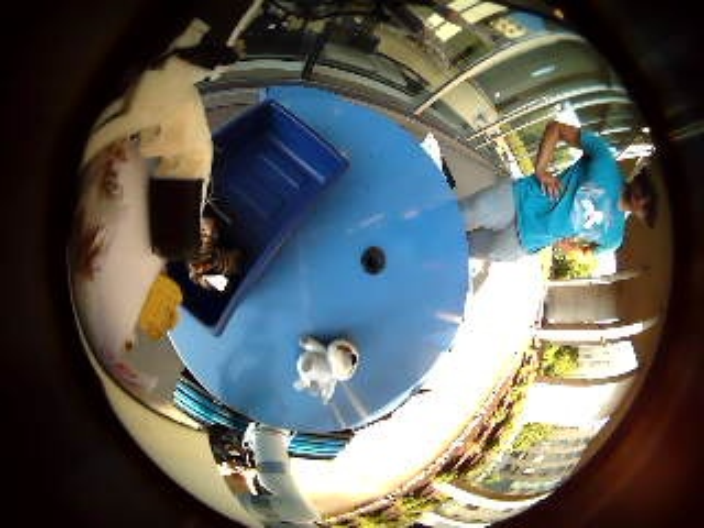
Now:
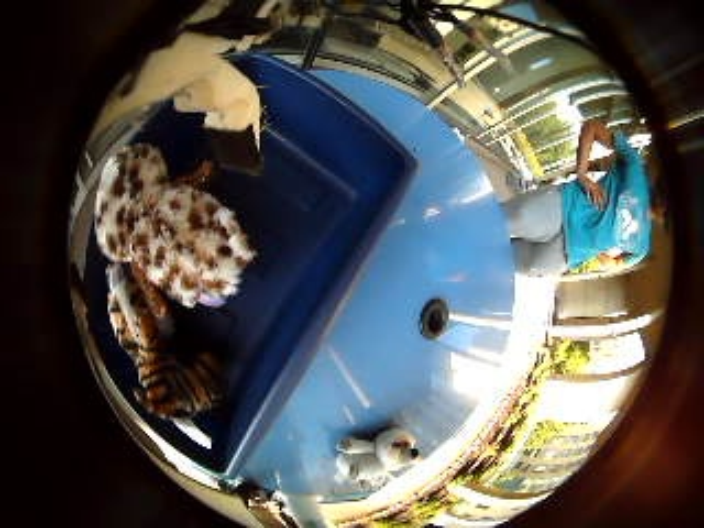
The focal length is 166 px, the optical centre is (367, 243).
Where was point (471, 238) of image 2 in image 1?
[413, 215]
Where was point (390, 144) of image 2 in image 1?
[335, 155]
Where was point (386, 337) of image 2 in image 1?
[337, 262]
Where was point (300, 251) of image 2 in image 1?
[292, 207]
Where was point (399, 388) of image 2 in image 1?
[346, 305]
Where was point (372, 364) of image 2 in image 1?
[327, 278]
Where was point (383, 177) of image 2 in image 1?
[335, 171]
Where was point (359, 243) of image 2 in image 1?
[314, 195]
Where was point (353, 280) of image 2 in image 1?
[310, 207]
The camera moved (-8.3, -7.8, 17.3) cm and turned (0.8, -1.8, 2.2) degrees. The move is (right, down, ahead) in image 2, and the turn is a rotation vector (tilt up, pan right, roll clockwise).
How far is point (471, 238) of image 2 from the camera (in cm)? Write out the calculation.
Same point in image 1: (413, 215)
Lens distortion: too large to triangulate
Depth ≈ 35.5 cm
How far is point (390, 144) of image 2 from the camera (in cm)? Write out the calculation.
Same point in image 1: (335, 155)
Lens distortion: too large to triangulate
Depth ≈ 13.8 cm
